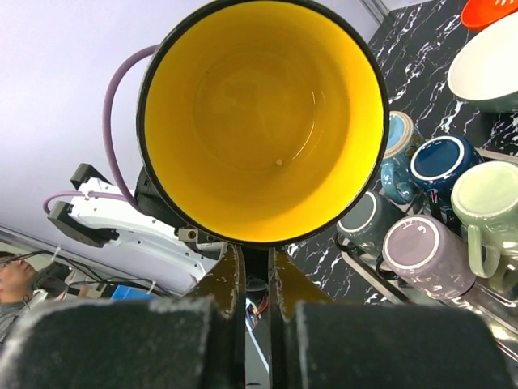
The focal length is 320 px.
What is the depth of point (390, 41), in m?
0.794
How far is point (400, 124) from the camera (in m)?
0.458
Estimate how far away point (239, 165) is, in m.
0.155
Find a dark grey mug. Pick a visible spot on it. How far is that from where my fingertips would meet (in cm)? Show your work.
Where the fingertips would meet: at (258, 239), depth ≈ 14.9 cm
Dark grey mug: at (366, 226), depth ≈ 45.4 cm
Forward = object depth − fingertip depth = 45.4 − 14.9 = 30.5 cm
Right of the fingertips ≈ 15.1 cm
Down from the fingertips ≈ 2.1 cm
Straight-line distance = √(forward² + right² + down²) = √(30.5² + 15.1² + 2.1²) = 34.1 cm
